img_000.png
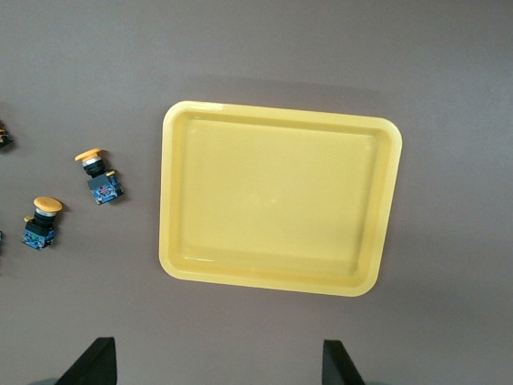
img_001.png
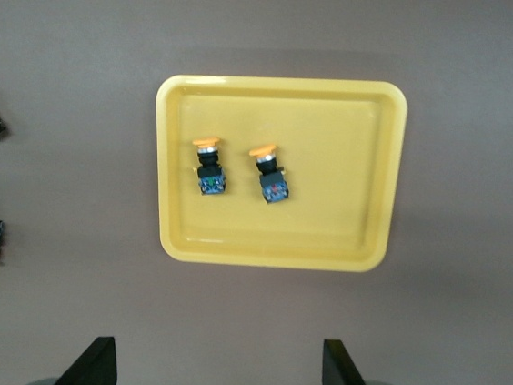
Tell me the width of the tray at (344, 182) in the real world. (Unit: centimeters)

I'd put it at 33.1 cm.

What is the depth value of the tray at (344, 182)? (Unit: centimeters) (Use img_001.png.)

The camera is 51.4 cm from the tray at (344, 182).

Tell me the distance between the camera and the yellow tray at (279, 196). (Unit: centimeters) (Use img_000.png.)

Depth: 53.5 cm.

